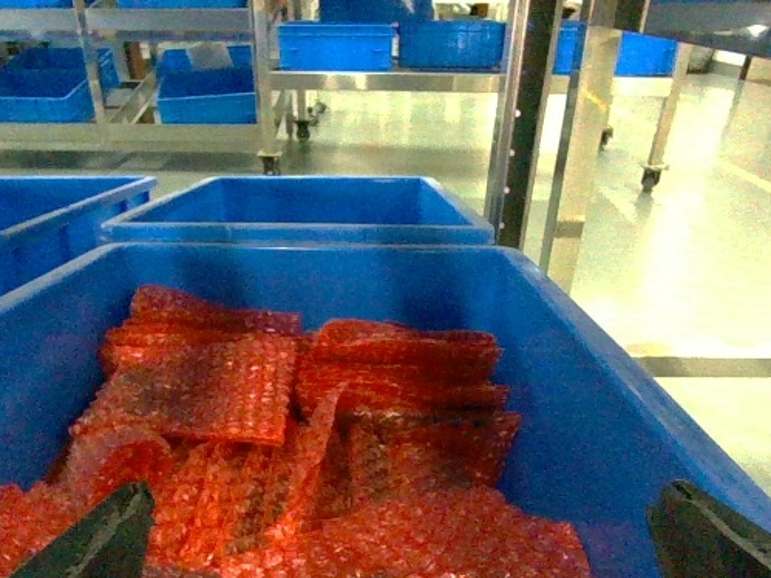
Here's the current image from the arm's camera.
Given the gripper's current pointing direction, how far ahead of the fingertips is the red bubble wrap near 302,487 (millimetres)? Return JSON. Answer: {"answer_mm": 164}
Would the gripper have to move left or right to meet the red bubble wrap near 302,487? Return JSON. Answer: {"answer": "left"}
